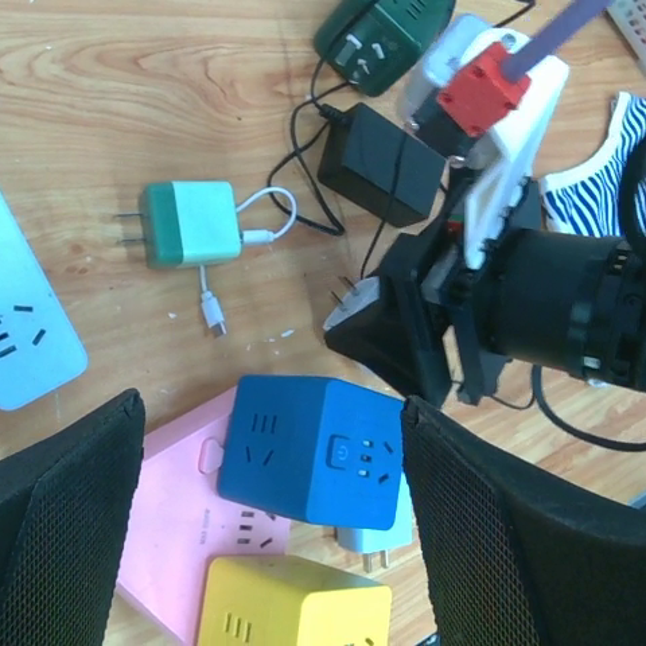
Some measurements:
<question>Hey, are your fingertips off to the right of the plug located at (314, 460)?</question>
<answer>no</answer>
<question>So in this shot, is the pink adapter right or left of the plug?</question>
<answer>left</answer>
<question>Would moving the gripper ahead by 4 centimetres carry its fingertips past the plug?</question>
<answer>yes</answer>
